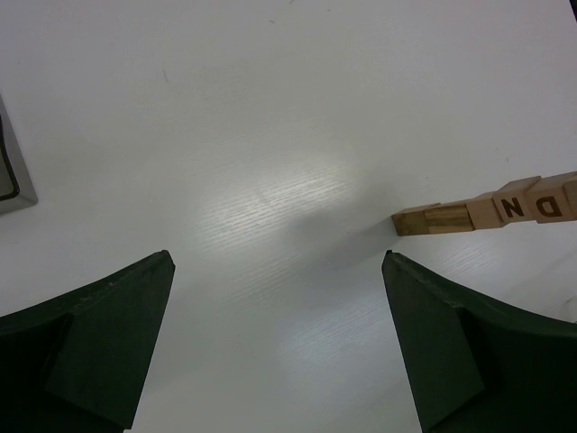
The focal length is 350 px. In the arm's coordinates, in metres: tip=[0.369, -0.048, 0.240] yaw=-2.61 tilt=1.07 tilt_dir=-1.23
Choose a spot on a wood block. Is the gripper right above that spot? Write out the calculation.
Wood block: at (514, 209)
Spot straight below the gripper: (209, 271)
Gap right in the image ≈ 0.239 m
Gap up in the image ≈ 0.050 m
Image right, in the arm's axes = (cos(yaw), sin(yaw)) = (cos(-2.61), sin(-2.61)) = (-0.862, -0.507)
Image up, in the arm's axes = (-sin(yaw), cos(yaw)) = (0.507, -0.862)
Move = gap right × image right + gap up × image up = 0.239 × (-0.862, -0.507) + 0.050 × (0.507, -0.862) = (-0.181, -0.164) m
Target = tip + move = (0.369, -0.048) + (-0.181, -0.164) = (0.188, -0.212) m
Length of the move = √((-0.181)² + (-0.164)²) = 0.244 m
Lined up (within 0.02 m)? 0.244 ≥ 0.02, so no
